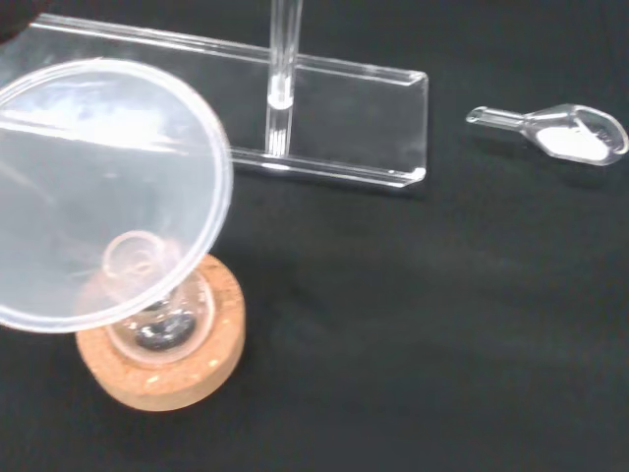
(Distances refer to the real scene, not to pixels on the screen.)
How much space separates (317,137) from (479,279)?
141 millimetres

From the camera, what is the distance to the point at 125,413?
0.984 ft

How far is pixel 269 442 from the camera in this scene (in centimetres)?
30.0

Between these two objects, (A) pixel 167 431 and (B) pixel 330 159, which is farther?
(B) pixel 330 159

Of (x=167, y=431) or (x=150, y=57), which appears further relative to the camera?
(x=150, y=57)

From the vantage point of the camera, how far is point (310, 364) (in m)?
0.323

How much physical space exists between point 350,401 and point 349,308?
0.174ft

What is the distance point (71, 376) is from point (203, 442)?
0.076 meters

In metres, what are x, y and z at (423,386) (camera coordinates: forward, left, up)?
(0.323, -0.057, -0.081)

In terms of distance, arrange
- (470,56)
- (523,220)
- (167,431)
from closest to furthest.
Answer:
(167,431)
(523,220)
(470,56)

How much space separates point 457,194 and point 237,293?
16.4 centimetres

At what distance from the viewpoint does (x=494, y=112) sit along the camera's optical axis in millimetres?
422

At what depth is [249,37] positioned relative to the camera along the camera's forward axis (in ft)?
1.464

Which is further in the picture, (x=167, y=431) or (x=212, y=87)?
(x=212, y=87)

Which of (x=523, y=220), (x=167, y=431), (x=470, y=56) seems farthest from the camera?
(x=470, y=56)

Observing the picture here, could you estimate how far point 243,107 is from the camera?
0.410 m

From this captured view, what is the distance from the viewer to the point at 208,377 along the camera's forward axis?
291 mm

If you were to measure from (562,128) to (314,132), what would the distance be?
16.9 centimetres

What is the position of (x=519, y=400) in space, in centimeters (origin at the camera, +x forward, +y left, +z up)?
(32.4, -10.8, -8.8)

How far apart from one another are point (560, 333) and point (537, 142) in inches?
5.48

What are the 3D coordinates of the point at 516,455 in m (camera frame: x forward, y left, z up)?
(0.309, -0.102, -0.112)

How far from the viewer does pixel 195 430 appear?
0.299 metres

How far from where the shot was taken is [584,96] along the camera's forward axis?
1.472 ft
